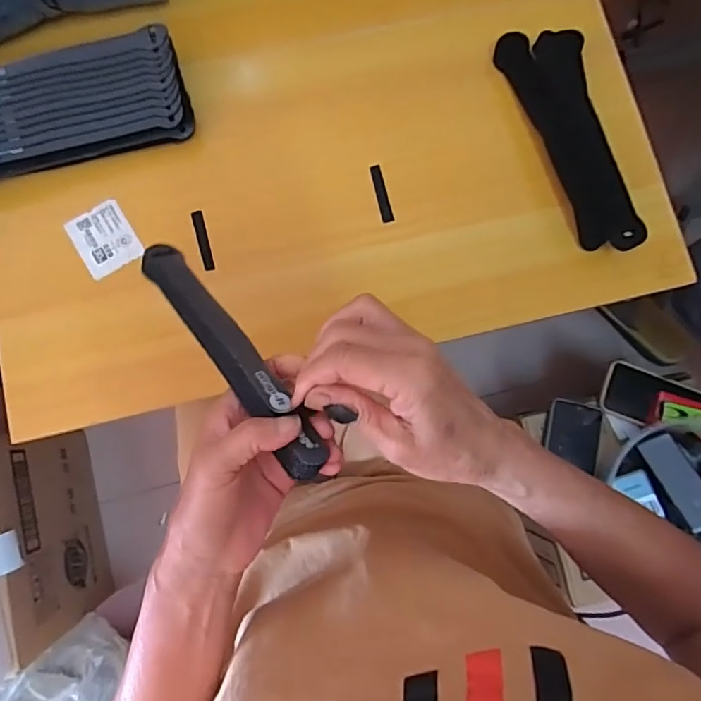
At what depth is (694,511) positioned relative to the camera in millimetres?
692

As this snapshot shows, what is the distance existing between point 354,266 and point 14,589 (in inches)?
22.10

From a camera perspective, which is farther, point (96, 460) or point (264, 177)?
point (96, 460)

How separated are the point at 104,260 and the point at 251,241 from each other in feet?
0.416

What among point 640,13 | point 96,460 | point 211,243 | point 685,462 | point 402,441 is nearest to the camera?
point 402,441

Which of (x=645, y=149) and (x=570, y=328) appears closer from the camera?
(x=645, y=149)

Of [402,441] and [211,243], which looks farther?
[211,243]

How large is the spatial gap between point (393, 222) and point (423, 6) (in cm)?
22.0

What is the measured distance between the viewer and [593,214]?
45.2 centimetres

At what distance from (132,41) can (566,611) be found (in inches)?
21.94

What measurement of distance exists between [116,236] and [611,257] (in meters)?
0.433

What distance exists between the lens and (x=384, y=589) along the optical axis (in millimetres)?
296

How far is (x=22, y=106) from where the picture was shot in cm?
40.8

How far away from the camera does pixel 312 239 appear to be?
0.450 metres

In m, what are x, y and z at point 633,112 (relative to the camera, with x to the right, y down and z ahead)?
(0.258, -0.218, 0.490)

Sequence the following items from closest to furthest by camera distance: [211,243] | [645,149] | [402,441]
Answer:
[402,441] < [211,243] < [645,149]

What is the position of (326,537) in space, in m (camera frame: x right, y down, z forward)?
(-0.019, 0.139, 0.387)

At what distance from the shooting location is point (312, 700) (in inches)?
9.33

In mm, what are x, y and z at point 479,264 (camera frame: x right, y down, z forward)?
(112, -75, 461)

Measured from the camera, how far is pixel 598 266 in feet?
1.546

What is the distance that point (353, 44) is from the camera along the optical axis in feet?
1.612

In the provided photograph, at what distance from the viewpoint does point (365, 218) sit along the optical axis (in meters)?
0.456

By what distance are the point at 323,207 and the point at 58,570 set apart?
632mm
